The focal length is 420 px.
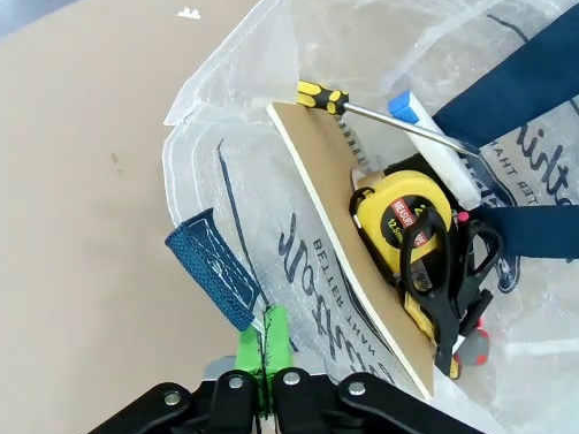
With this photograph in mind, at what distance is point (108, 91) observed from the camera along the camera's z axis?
34.2cm

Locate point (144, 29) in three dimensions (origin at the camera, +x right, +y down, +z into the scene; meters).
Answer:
(-0.134, -0.175, 0.346)

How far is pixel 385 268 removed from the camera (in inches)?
9.19

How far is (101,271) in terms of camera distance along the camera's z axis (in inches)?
13.33

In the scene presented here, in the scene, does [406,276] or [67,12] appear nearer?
[406,276]

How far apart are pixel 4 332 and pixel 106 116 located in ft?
0.754

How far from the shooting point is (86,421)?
1.091ft

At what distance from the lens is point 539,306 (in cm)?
24.3

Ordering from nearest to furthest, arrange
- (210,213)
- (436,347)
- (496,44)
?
1. (210,213)
2. (496,44)
3. (436,347)

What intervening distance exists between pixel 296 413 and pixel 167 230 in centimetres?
27.8

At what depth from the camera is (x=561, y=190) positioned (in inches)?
7.44

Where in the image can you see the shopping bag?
(251, 172)

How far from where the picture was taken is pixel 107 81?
34.2 centimetres

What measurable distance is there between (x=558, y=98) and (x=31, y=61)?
1.389 ft

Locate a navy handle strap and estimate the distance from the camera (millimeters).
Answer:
(218, 269), 132 millimeters

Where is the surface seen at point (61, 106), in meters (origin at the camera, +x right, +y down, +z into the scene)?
(-0.210, -0.103, 0.336)

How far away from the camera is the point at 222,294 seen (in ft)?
0.437

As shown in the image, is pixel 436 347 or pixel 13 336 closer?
pixel 436 347

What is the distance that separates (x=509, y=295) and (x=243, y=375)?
8.79 inches
